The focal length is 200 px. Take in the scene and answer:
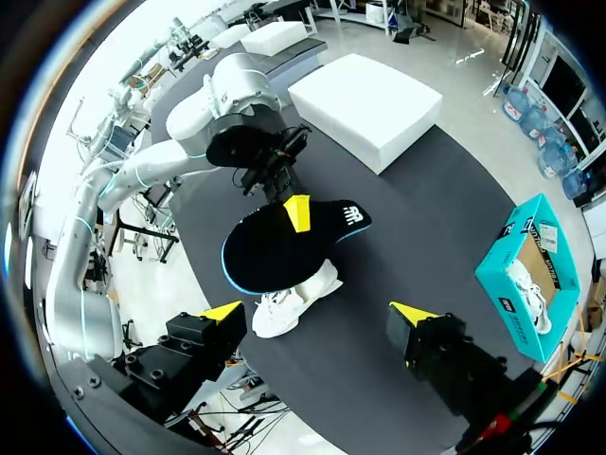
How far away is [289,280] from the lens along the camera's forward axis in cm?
17.3

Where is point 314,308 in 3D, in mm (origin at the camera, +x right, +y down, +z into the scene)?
(-7, 199, 502)

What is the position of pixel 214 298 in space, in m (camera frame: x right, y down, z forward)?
(-0.346, 0.217, 0.580)

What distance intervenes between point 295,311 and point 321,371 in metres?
0.218

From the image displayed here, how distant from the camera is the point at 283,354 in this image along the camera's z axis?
49.2 cm

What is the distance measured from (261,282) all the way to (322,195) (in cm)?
43.5

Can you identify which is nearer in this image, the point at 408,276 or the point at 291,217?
the point at 291,217

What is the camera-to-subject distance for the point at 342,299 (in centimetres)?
49.1

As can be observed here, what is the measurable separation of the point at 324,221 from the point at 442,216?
1.304 ft

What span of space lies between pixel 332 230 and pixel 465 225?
1.436 ft

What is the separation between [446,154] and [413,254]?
342mm

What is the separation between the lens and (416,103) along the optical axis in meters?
0.397

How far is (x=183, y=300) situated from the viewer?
60.37 inches

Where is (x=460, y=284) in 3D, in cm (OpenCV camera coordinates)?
(38.4, 13.8, 42.0)

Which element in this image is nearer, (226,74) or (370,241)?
(226,74)

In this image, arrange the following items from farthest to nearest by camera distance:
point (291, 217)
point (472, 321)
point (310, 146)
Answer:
point (310, 146)
point (472, 321)
point (291, 217)

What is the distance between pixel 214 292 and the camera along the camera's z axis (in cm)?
58.5

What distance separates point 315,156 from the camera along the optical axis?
1.938ft

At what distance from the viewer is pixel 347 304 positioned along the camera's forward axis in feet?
1.589

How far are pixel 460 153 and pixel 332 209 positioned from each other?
1.743 ft

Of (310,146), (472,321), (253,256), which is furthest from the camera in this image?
(310,146)

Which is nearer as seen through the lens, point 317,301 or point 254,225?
point 254,225

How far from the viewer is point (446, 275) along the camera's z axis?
43.6 cm
